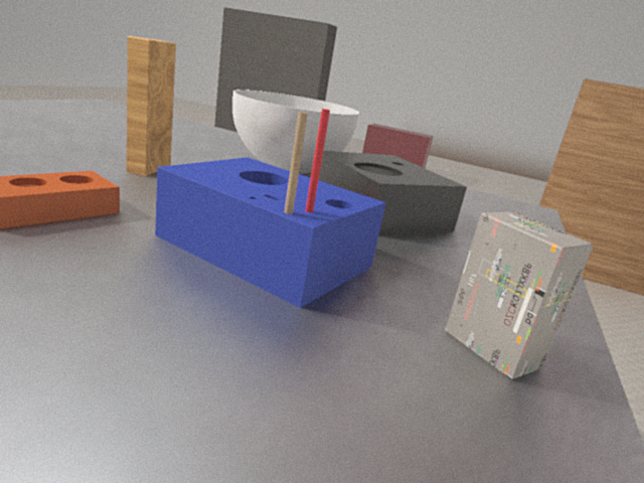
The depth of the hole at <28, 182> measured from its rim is 6 mm.
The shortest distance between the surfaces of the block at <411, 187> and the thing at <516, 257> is 153 mm.
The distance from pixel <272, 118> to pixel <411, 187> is 195 mm.
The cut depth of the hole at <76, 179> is 6 mm.
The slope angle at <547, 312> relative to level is 90°.
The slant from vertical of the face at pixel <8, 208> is 0°.
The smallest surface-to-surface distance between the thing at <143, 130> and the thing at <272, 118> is 79 mm.
